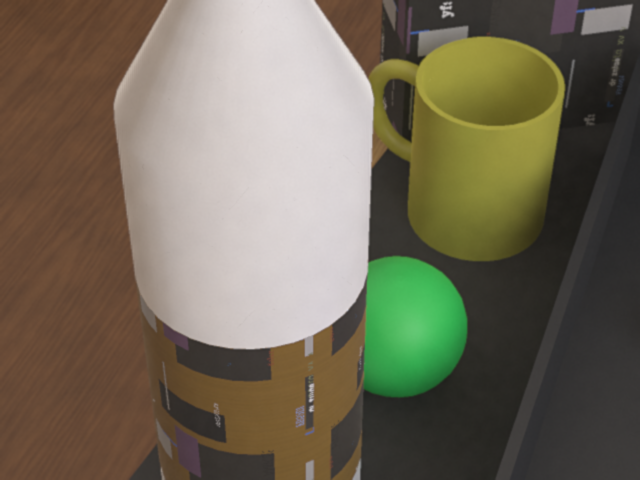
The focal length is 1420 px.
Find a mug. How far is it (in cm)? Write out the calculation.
Location: (474, 165)
Edges: (462, 39), (481, 260)
Apparent span = sqrt((481 - 462)^2 + (260 - 39)^2) = 222 px
Real span: about 11.6 cm
Distance = focal length * real span / apparent span = 1420 * 11.6 / 222 = 74.2 cm
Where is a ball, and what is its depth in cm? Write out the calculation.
Location: (410, 327)
Edges: (413, 394), (418, 260)
Apparent span = sqrt((418 - 413)^2 + (394 - 260)^2) = 134 px
Real span: about 6.2 cm
Distance = focal length * real span / apparent span = 1420 * 6.2 / 134 = 65.7 cm
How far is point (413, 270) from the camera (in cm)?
65.5
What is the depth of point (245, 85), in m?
0.440
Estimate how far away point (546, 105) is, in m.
0.738
